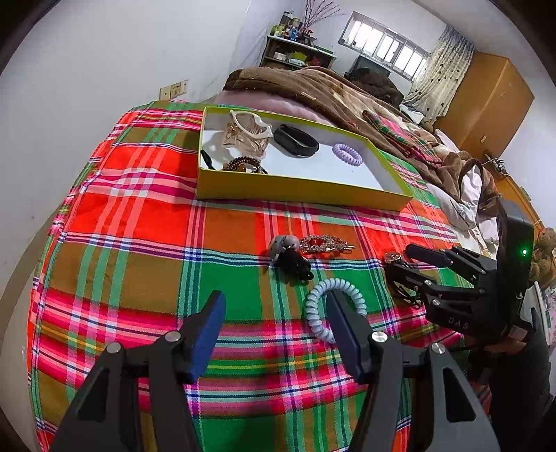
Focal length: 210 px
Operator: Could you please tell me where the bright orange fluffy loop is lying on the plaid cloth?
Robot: The fluffy loop is white, not orange.
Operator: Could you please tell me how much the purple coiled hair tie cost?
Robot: I can't tell its price from the photo.
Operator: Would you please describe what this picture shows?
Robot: A black gripper reaches over a table with a red and green plaid cloth, where hair accessories lie scattered near a shallow box holding a few more, with a brown patterned fabric behind it.
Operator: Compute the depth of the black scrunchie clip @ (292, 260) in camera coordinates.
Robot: ~160 mm
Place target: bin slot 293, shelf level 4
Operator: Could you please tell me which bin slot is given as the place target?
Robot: Bin slot 293.
